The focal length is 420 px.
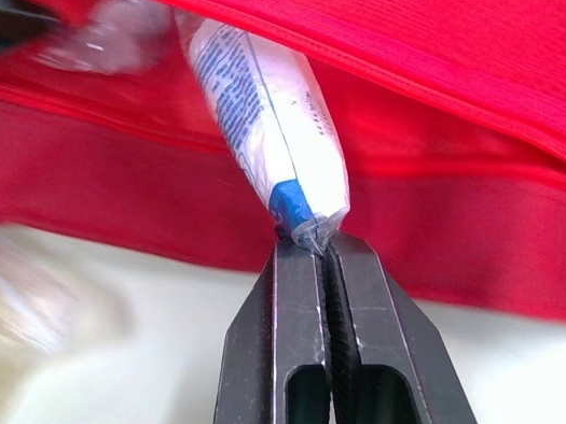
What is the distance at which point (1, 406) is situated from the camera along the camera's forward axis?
0.098 meters

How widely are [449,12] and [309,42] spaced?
4.2 cm

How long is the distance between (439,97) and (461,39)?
0.022 metres

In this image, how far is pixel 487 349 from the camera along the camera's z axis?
0.101 metres

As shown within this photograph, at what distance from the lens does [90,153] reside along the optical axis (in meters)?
0.122

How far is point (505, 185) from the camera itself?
99 mm

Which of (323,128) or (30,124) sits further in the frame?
(30,124)

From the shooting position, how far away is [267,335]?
0.205ft

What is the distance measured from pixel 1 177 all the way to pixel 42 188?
13 millimetres

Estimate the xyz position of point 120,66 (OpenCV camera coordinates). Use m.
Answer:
(-0.047, -0.042, 0.119)

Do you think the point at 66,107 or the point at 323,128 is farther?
the point at 66,107

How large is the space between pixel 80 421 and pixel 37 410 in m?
0.011

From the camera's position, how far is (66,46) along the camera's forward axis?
117 millimetres

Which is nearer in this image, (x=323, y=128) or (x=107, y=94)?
(x=323, y=128)

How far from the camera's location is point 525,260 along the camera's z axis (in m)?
0.103

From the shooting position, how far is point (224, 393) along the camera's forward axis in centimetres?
5.6

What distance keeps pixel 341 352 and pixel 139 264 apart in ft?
0.225

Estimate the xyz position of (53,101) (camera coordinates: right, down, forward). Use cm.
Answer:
(-6.9, -3.3, 12.3)

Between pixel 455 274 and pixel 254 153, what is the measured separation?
57 mm

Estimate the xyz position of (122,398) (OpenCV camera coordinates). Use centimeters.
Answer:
(-4.0, 4.6, 10.0)

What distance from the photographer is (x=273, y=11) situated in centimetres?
9.3
